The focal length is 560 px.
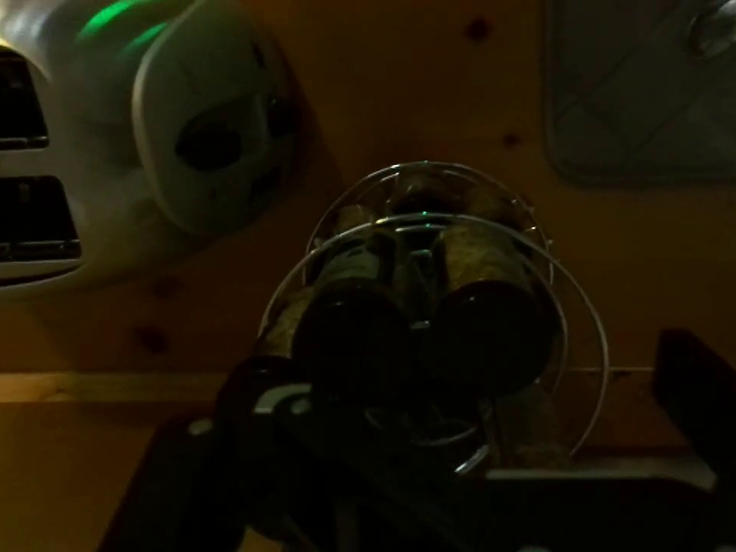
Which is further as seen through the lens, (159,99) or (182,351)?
(182,351)

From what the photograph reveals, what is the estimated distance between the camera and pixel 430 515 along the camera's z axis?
7.8 cm

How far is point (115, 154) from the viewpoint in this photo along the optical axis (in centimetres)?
25.1

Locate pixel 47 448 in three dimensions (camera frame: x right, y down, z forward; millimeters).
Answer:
(-242, 131, 442)

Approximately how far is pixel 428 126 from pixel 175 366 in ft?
0.98

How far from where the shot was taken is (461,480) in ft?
0.28

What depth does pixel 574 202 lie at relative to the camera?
420 millimetres

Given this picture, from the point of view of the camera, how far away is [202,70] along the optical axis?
0.899 feet

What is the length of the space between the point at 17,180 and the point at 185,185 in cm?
7.3

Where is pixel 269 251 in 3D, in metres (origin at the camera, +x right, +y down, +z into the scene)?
(-0.078, -0.019, 0.455)

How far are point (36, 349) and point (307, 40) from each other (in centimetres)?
35.3

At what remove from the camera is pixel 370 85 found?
39.9cm

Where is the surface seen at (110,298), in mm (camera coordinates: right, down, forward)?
(-214, 19, 483)

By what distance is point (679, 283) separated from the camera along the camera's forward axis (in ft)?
1.44

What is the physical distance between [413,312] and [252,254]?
261 millimetres

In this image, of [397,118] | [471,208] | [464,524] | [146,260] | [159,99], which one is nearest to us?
[464,524]

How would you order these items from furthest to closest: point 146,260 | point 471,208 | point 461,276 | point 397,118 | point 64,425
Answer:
point 64,425 > point 397,118 > point 471,208 > point 146,260 > point 461,276

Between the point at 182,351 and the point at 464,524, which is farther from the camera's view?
the point at 182,351

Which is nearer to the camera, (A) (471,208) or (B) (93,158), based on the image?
(B) (93,158)

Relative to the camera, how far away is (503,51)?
1.255 feet

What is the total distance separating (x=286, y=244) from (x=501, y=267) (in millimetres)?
262

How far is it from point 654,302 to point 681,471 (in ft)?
0.54

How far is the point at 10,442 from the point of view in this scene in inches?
17.73
